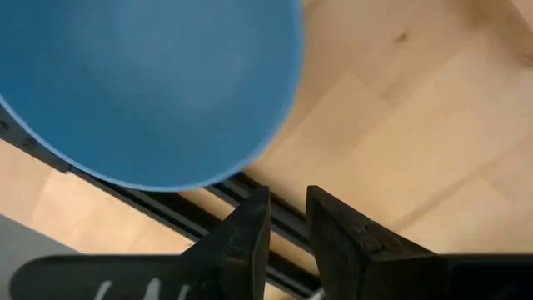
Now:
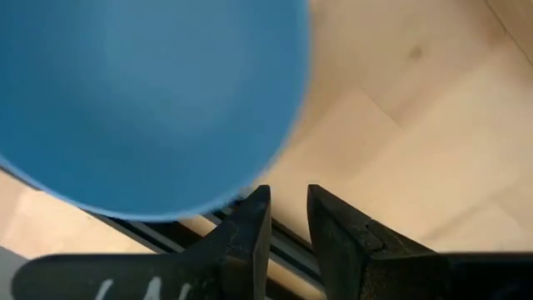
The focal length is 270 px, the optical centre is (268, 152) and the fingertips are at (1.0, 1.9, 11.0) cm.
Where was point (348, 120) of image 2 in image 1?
[340, 101]
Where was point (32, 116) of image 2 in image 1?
[62, 102]
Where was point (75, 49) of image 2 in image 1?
[93, 43]
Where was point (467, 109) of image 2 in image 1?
[453, 88]
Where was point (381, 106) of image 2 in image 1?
[370, 87]
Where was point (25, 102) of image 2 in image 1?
[56, 90]
